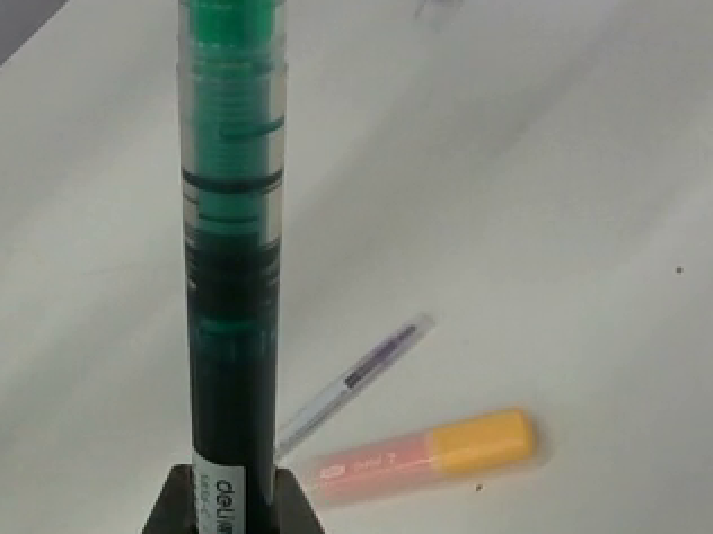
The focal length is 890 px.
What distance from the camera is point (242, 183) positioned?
80 mm

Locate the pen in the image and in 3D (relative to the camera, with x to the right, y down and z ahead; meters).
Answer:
[226,208], at (-0.012, -0.005, 0.081)

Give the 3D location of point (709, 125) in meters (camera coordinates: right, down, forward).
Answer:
(0.172, -0.068, 0.467)

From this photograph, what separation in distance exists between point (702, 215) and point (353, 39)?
0.251 m

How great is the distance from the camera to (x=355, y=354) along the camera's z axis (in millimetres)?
455

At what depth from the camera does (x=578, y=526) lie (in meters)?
0.375

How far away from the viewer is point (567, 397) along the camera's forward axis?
0.409 meters

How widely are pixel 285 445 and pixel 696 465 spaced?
0.607ft

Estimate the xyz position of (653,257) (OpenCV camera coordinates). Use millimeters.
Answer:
(138, -3, 435)

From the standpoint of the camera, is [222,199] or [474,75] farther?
[474,75]

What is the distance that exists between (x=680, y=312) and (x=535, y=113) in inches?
5.72

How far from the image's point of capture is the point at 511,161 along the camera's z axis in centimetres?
49.3

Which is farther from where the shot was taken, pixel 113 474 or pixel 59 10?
pixel 59 10

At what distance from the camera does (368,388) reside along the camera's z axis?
44.2cm

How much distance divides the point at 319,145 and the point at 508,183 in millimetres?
122

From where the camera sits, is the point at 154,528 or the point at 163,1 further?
the point at 163,1

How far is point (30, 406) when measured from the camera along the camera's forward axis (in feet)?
1.654

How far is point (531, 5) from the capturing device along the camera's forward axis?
0.551 meters
